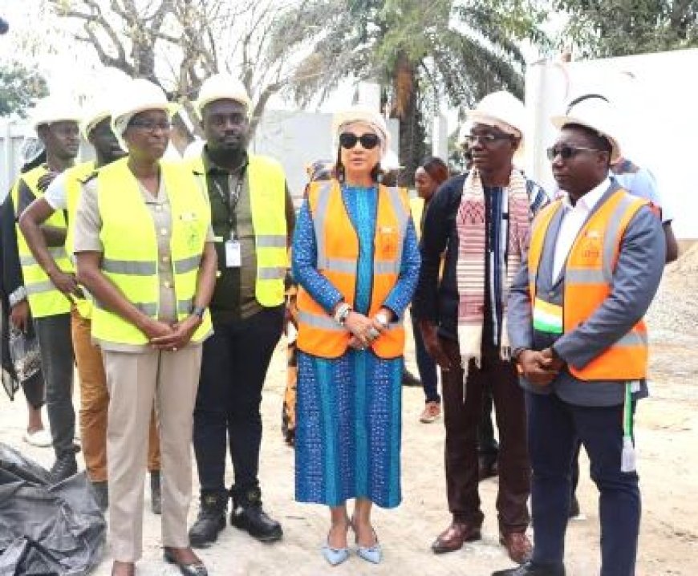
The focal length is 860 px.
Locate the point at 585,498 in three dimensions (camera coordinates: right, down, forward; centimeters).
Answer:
(131, 117, 474)

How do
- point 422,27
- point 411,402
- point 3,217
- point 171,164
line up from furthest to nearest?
point 422,27 > point 411,402 > point 3,217 > point 171,164

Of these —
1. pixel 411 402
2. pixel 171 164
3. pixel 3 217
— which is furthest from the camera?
pixel 411 402

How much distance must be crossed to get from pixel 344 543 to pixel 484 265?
4.67ft

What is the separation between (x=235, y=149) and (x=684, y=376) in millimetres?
5582

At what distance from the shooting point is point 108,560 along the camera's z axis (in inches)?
150

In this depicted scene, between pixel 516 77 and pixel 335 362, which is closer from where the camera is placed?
pixel 335 362

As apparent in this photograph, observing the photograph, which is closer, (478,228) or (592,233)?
(592,233)

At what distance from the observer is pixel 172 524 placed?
3715mm

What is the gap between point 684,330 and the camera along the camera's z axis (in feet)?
33.4

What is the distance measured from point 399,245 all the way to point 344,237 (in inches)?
10.1

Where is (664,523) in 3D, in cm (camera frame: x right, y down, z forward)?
(162, 121, 440)

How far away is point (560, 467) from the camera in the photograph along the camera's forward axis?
11.1ft

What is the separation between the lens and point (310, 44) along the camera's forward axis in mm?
16234

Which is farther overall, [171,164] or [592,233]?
[171,164]

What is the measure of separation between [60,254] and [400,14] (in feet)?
49.4

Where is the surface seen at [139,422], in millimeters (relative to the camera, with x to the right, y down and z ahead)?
(-854, 547, 3482)

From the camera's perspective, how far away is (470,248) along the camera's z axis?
384 cm

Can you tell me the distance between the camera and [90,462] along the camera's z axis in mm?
4281

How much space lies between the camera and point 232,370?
4.07 m

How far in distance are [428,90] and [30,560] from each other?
18611 millimetres

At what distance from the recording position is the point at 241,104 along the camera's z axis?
3.95 meters

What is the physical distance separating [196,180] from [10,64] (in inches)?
414
